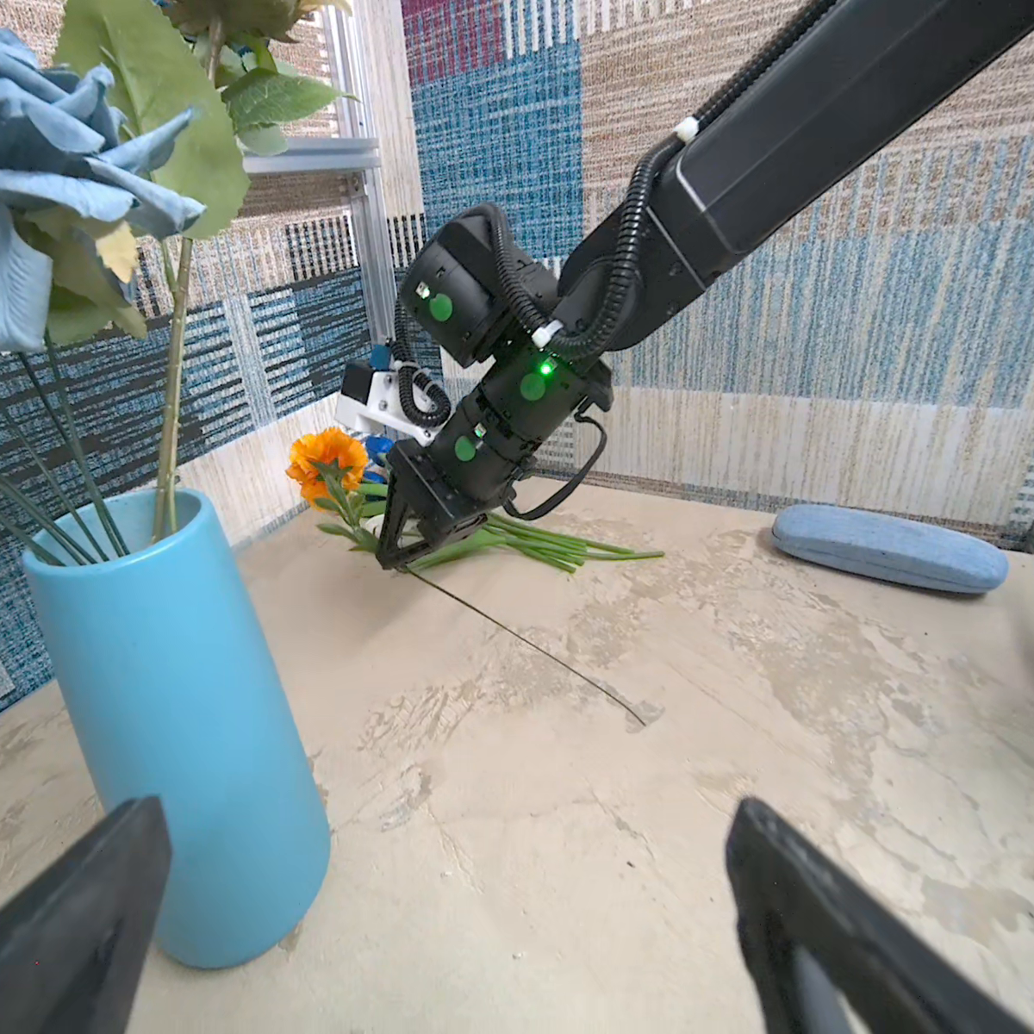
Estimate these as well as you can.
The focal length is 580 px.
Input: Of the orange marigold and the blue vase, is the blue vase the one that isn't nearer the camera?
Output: no
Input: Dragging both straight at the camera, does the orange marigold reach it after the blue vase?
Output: yes
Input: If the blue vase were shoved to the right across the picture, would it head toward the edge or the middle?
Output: the middle
